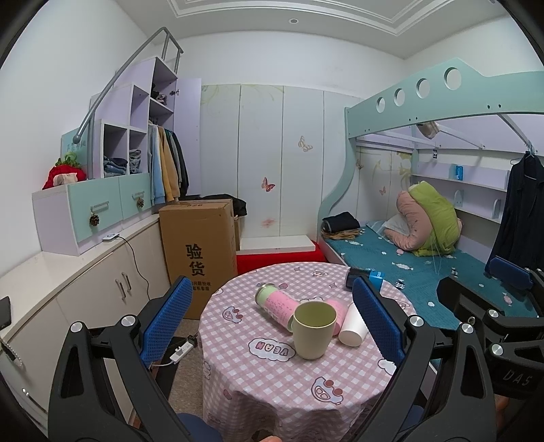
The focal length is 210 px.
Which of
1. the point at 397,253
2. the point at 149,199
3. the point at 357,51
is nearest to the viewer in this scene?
the point at 149,199

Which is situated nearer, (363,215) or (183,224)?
(183,224)

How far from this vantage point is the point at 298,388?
0.270 m

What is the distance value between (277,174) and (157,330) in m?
1.885

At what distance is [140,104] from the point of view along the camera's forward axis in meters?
1.087

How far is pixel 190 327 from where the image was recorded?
4.118 feet

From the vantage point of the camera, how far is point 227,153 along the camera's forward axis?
179.6 cm

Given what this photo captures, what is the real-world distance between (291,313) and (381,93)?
1518mm

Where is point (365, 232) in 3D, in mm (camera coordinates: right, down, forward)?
(934, 140, 1945)

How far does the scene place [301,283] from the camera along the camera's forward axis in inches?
24.58

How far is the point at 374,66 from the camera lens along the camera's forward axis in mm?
1710

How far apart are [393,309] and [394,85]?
148.7cm

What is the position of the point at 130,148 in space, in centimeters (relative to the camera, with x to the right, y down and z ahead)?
(-97.6, -48.2, 113.8)

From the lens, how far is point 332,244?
170.7cm

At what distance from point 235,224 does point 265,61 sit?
159.4 cm

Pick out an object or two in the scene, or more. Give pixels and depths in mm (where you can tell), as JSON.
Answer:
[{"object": "cardboard box", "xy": [199, 251], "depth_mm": 1235}, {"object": "low cabinet", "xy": [68, 292]}, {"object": "power strip", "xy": [180, 352], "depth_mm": 1009}, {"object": "white paper cup", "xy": [352, 326], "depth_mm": 356}, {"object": "pink checked cloth", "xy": [258, 377], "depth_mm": 294}, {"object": "pale green cup", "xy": [313, 329], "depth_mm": 303}]

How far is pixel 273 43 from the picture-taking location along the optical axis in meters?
1.568
